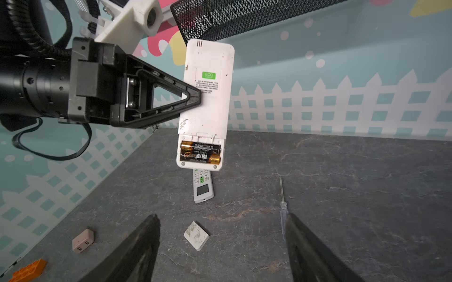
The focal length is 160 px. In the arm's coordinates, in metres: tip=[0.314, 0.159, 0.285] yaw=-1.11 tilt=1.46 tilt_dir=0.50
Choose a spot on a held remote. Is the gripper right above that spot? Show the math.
Held remote: at (207, 107)
Spot straight below the gripper: below the image
Offset right in the image ≈ -0.008 m
Offset up in the image ≈ 0.112 m
Image right, in the arm's axes = (cos(yaw), sin(yaw)) = (cos(-1.11), sin(-1.11)) = (0.445, -0.896)
Image up, in the arm's axes = (-sin(yaw), cos(yaw)) = (0.896, 0.445)
Move = offset right * image right + offset up * image up = -0.008 * (0.445, -0.896) + 0.112 * (0.896, 0.445) = (0.097, 0.057) m
New position = tip + move = (0.314, 0.159) + (0.097, 0.057) = (0.411, 0.216) m
Distance to move = sqrt(0.097^2 + 0.057^2) = 0.113 m
Lined up (within 0.02 m)? 0.113 >= 0.02, so no
